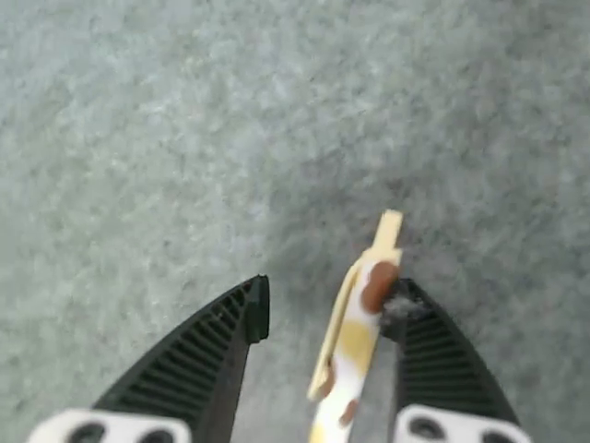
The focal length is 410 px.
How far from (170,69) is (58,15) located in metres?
0.063

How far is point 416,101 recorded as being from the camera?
0.136 meters

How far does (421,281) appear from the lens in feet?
0.421

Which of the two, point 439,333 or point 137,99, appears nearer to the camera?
point 439,333

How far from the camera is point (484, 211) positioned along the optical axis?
0.127 metres

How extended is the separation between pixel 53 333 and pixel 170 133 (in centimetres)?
8.7

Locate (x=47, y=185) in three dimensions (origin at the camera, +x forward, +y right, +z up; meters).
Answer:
(0.166, -0.102, 0.015)

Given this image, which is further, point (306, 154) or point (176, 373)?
point (306, 154)

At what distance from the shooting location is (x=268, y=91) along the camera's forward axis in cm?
14.8

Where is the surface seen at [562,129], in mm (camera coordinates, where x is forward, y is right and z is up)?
(124, 77, 28)

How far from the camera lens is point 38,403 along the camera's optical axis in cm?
15.4

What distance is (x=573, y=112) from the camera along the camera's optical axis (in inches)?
4.90

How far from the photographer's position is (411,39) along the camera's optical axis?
0.139 metres

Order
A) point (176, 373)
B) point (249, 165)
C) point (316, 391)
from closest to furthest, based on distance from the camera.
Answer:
point (176, 373)
point (316, 391)
point (249, 165)

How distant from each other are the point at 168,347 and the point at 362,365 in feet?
0.186

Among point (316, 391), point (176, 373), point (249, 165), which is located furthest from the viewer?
point (249, 165)

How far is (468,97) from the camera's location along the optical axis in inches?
5.20

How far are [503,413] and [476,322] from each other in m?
0.048

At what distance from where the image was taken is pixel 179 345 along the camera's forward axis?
0.321 ft

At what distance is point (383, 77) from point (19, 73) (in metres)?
0.153

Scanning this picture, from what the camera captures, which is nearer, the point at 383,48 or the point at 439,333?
the point at 439,333

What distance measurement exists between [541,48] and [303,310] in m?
0.111

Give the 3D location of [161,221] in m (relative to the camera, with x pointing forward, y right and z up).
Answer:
(0.152, -0.052, 0.000)
